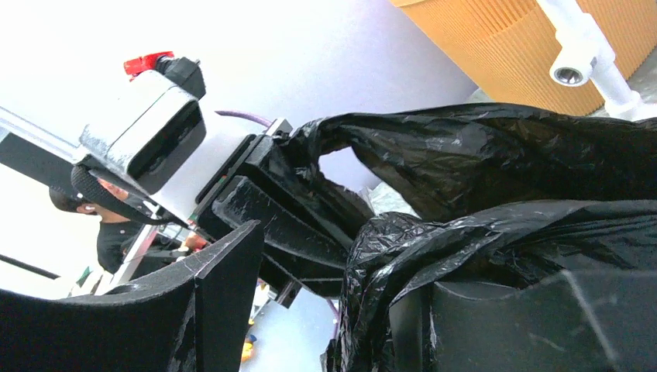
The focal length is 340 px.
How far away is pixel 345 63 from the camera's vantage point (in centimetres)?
67.5

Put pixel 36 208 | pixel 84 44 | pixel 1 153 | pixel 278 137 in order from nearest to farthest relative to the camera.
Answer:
pixel 278 137 → pixel 84 44 → pixel 1 153 → pixel 36 208

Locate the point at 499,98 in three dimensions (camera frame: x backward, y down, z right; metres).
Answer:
(-0.566, -0.146, 0.279)

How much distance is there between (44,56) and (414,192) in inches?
28.94

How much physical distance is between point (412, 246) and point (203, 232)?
0.113 meters

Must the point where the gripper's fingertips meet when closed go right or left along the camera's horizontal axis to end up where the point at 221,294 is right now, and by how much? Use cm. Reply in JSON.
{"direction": "left", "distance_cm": 2.6}

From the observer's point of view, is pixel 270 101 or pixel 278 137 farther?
pixel 270 101

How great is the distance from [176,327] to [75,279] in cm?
309.1

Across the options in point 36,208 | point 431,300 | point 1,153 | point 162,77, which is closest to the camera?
point 431,300

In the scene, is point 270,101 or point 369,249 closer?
point 369,249

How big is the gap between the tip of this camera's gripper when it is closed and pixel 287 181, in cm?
3.7

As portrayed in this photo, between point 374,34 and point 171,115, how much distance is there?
604 millimetres

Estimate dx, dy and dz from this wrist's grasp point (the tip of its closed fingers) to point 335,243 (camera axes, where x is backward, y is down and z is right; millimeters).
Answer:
(-28, 12, 6)

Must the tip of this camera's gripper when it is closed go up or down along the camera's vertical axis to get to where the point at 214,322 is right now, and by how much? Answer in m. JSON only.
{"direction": "down", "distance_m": 0.019}

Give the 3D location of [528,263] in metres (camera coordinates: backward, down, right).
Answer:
(-0.095, 0.022, 0.055)

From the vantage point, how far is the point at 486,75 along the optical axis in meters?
0.518

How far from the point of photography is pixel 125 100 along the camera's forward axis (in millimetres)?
131

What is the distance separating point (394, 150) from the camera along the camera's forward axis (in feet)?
0.506

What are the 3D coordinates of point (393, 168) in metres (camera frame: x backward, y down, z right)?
(-0.158, -0.007, 0.027)

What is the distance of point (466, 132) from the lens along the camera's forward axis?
0.478 feet

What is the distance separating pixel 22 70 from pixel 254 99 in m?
0.405

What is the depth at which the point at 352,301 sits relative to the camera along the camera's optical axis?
0.107 meters

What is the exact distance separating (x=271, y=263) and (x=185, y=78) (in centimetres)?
11.9

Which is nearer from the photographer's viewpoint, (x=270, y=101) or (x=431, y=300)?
(x=431, y=300)

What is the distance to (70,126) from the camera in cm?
65.6

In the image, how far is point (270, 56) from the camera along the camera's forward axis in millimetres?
649

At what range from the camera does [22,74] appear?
0.597 metres
